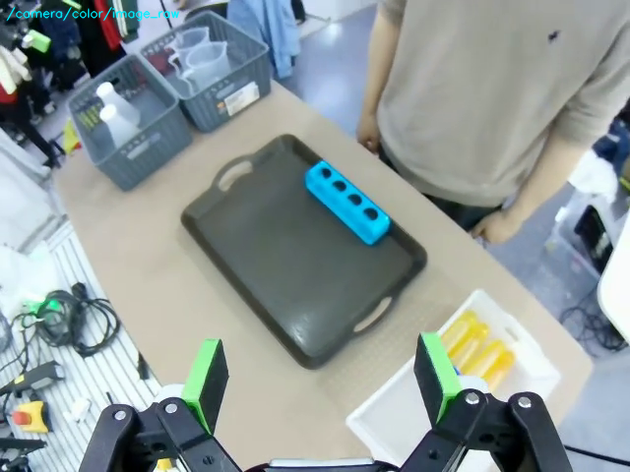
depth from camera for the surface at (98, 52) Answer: About 137.4 cm.
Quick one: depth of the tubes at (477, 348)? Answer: About 53.0 cm.
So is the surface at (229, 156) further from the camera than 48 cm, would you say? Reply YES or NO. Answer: YES.
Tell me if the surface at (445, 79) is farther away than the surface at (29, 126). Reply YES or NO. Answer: NO.
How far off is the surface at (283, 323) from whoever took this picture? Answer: About 58.8 cm.
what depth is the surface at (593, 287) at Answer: About 141.3 cm.
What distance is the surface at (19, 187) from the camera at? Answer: About 144.1 cm.
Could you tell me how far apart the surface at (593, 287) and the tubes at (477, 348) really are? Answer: About 143.9 cm.
